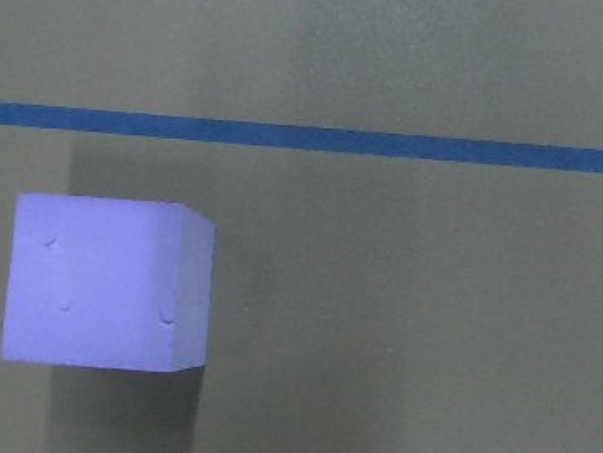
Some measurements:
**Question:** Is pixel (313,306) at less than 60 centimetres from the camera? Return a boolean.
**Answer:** true

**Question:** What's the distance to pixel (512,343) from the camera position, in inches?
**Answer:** 13.8

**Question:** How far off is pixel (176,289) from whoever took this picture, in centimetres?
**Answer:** 29.4

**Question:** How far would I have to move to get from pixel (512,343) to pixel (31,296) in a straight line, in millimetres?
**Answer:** 207

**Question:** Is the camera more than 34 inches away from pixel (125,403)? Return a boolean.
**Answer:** false

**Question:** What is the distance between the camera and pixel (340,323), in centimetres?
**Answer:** 36.0

